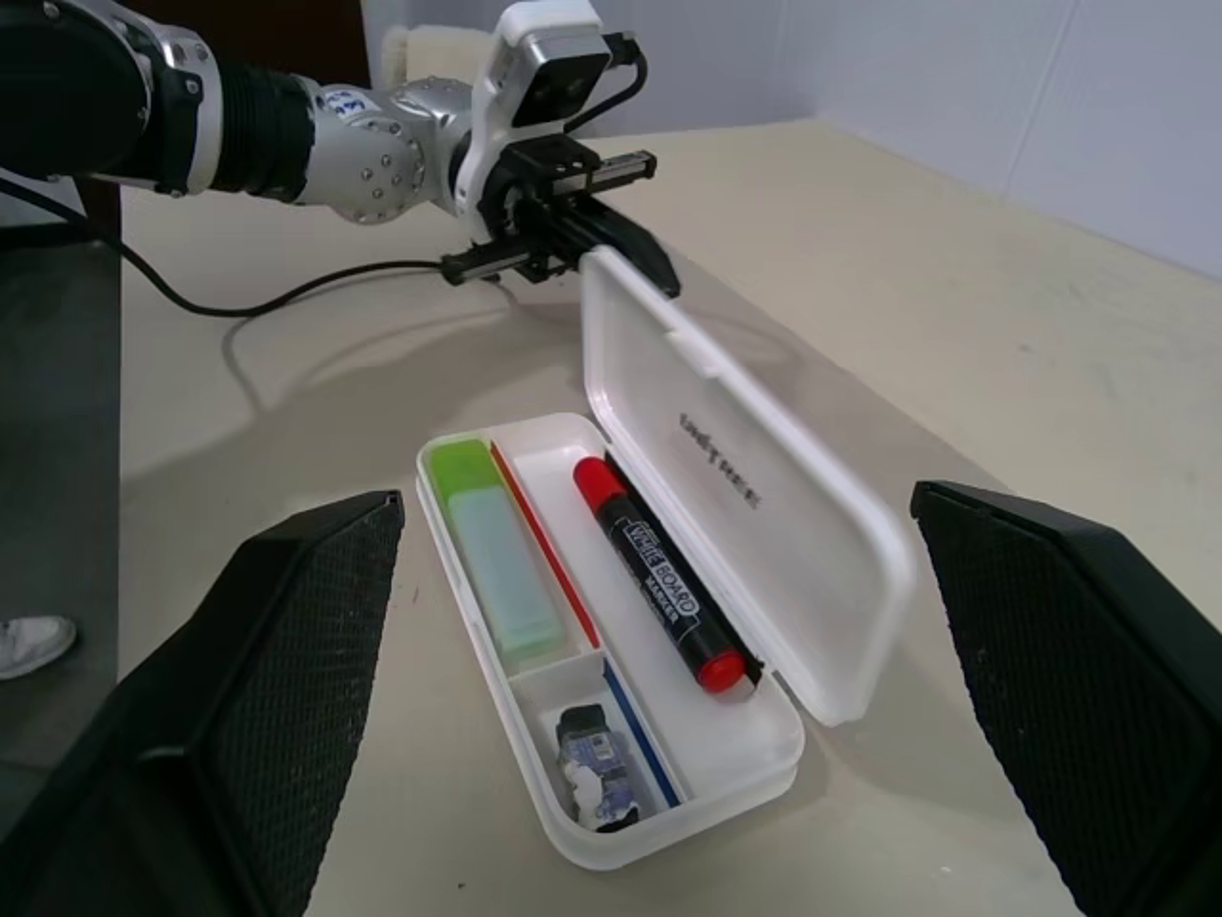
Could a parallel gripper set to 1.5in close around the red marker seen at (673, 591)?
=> yes
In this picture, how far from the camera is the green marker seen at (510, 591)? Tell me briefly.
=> I'd estimate 11.7in.
